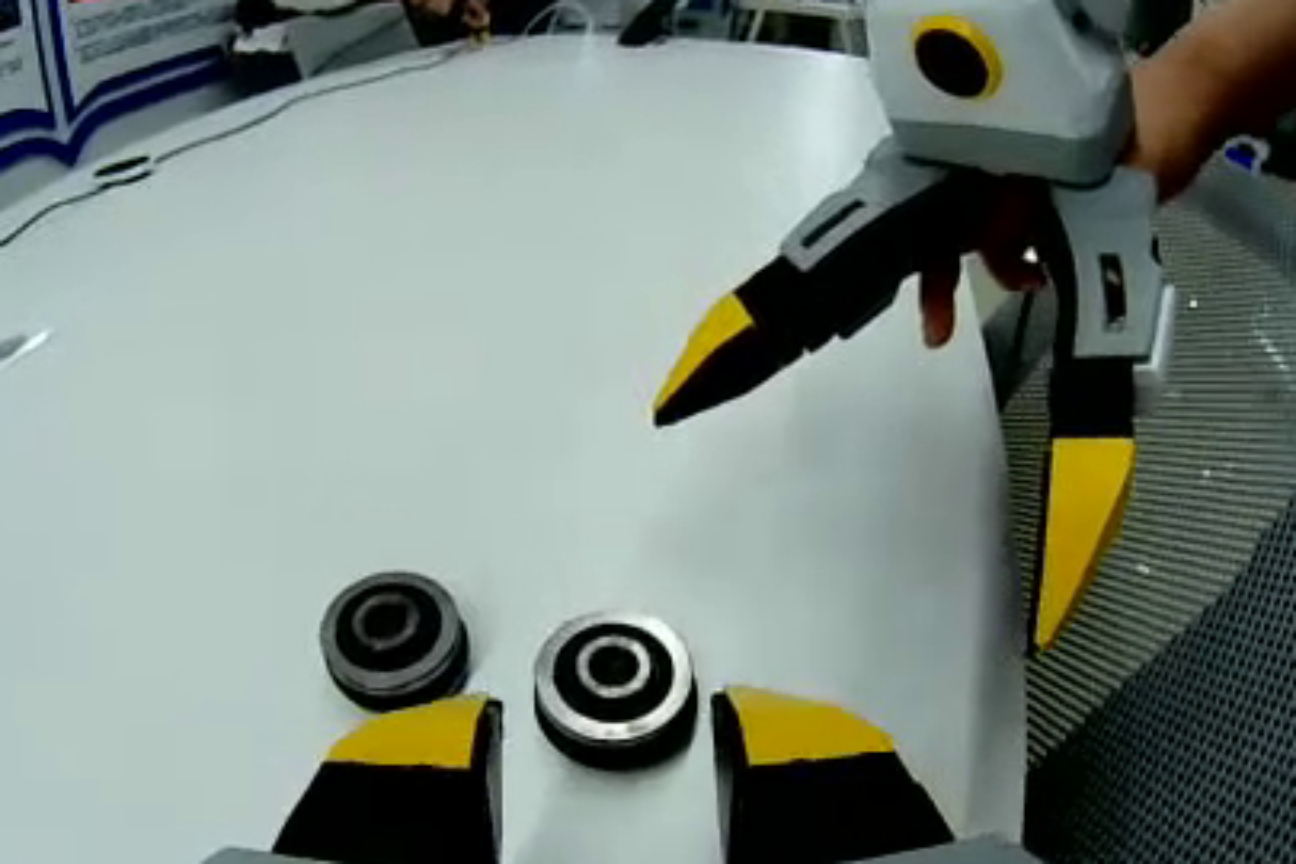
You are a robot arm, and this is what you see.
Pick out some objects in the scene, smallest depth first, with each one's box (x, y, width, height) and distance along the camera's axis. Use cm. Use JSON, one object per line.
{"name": "black metal bearing", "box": [534, 611, 164, 157], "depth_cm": 15.8}
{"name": "black metal bearing", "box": [320, 573, 150, 137], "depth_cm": 16.9}
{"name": "gray mesh chair", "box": [285, 0, 134, 80], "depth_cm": 129.4}

